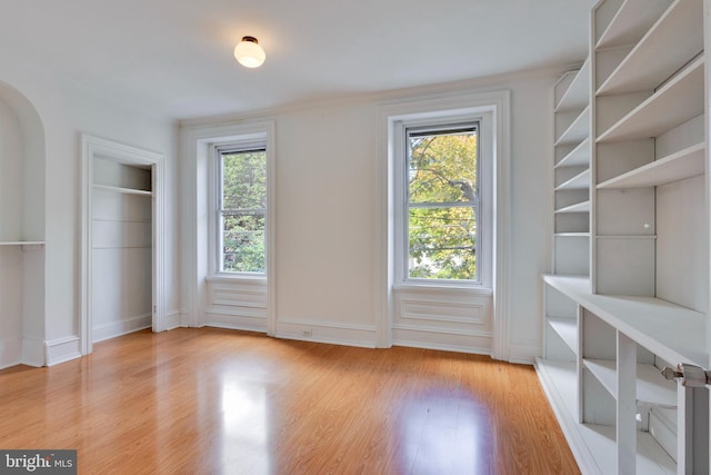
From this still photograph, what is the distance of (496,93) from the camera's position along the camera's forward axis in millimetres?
3180

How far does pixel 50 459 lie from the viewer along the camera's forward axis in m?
1.79

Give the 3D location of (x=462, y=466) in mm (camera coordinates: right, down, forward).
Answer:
(538, 1149, 1729)

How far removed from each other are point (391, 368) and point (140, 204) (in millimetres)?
3652

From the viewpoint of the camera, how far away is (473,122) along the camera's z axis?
3.54m

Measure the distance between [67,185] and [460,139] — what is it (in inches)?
152

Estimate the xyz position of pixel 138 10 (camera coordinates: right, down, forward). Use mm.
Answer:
(-1408, -1469, 2232)

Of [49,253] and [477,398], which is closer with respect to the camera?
[477,398]

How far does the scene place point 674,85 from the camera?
47.8 inches

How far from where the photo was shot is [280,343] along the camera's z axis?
374cm

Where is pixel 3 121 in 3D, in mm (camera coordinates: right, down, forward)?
(-3057, -1004, 2994)

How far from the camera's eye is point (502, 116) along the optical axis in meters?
3.17

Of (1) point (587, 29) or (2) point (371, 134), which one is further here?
(2) point (371, 134)

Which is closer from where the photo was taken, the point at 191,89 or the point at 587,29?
the point at 587,29

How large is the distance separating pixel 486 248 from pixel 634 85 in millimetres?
1962

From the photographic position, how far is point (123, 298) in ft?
13.5

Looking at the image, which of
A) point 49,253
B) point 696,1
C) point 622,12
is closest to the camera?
point 696,1

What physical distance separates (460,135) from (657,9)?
202 centimetres

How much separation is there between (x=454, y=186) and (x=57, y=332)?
13.3 feet

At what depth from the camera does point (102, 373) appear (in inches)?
114

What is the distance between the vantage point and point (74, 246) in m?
3.31

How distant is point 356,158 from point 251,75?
1262 mm

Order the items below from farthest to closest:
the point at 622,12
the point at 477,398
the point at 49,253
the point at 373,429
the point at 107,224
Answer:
1. the point at 107,224
2. the point at 49,253
3. the point at 477,398
4. the point at 373,429
5. the point at 622,12
